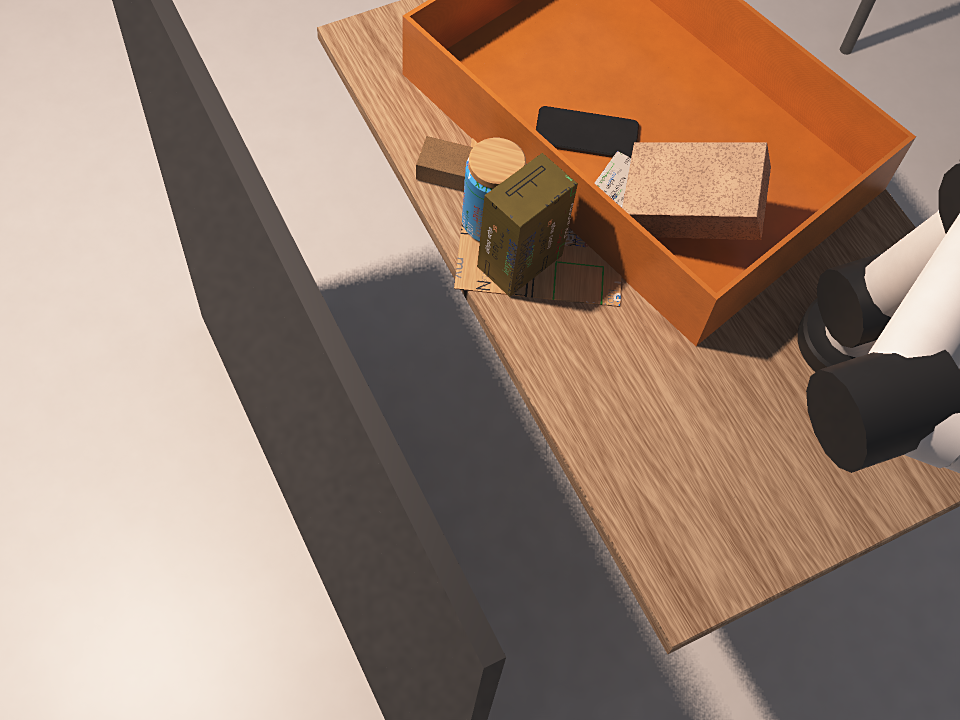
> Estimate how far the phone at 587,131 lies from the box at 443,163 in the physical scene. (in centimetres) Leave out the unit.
23
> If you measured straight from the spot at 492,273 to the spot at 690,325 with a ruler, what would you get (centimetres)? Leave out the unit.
27
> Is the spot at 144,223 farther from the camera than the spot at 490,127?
Yes.
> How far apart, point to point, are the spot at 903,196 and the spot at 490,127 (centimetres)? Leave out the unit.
128
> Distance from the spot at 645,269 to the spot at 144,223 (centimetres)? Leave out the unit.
126
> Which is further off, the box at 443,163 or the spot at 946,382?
box at 443,163
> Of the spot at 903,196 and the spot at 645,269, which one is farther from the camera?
spot at 903,196
